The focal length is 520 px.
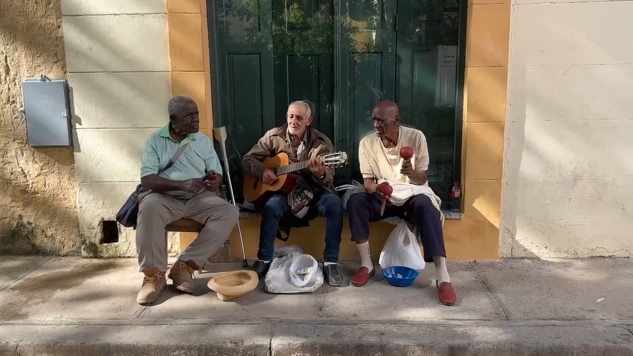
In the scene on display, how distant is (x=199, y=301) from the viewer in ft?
11.3

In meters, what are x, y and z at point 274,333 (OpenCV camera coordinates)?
(-0.24, 0.89, 3.00)

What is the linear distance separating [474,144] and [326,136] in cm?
114

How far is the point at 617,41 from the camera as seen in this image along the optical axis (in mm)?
3854

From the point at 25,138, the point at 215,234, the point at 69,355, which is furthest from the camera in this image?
the point at 25,138

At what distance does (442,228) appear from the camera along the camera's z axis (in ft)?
13.3

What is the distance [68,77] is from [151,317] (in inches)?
82.9

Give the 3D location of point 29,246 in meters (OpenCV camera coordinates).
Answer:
(-2.41, 0.57, 4.39)

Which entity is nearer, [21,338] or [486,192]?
[21,338]

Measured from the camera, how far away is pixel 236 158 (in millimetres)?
4395

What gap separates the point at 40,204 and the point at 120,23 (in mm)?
1638

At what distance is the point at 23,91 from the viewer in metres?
4.10

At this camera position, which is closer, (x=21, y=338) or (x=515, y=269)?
(x=21, y=338)

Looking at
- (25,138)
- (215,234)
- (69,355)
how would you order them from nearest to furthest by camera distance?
(69,355) < (215,234) < (25,138)

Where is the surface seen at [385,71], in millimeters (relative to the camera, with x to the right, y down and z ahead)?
(565, -863, 4262)

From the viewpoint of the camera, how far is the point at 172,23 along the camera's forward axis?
3975mm

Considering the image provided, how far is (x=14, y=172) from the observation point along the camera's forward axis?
4316mm

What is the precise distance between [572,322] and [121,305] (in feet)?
9.19

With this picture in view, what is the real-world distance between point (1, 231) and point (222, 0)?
2.66 m

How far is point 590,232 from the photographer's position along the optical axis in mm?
4105

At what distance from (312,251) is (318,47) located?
5.45ft

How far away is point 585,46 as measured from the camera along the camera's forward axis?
387cm
